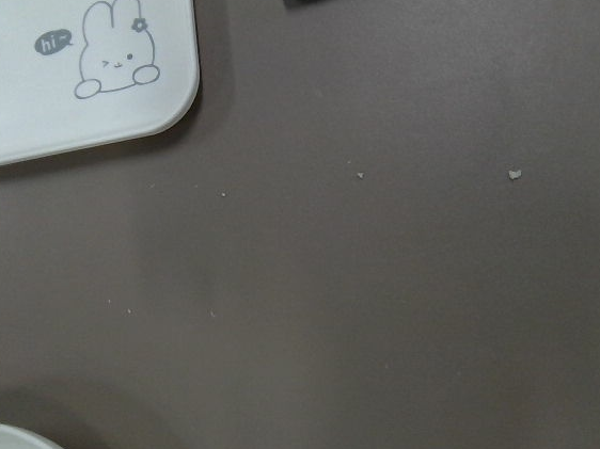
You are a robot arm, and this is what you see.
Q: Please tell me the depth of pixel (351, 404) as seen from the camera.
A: approx. 0.255m
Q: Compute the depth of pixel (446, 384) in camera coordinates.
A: approx. 0.244m
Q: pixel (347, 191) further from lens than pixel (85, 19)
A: no
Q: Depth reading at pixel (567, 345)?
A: approx. 0.232m
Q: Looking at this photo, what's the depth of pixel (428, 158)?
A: approx. 0.258m
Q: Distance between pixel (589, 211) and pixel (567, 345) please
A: approx. 0.065m
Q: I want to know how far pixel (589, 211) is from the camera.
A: approx. 0.236m
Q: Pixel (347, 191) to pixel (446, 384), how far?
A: approx. 0.111m
